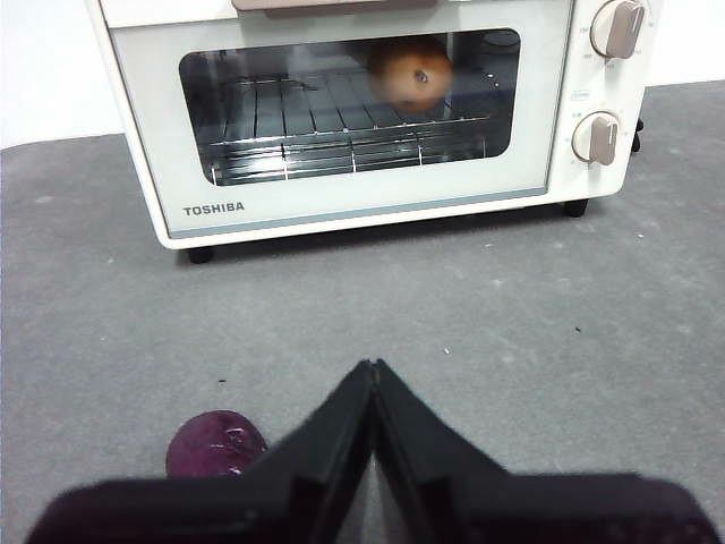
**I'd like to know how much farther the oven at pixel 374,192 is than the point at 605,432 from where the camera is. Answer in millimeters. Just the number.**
131

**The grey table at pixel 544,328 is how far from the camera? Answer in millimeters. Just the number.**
324

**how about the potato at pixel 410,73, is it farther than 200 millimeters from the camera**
Yes.

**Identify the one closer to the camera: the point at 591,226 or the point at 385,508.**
point at 385,508

